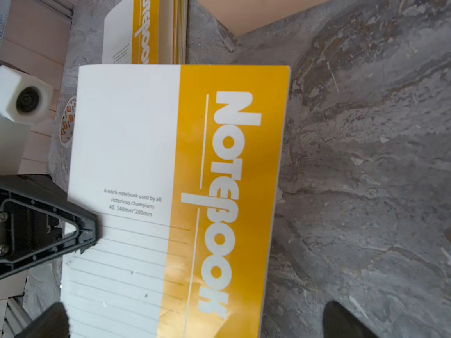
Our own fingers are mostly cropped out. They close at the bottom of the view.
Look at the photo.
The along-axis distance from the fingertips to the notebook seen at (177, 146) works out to 8.6 cm.
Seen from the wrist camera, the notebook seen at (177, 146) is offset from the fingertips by 1.4 cm left.
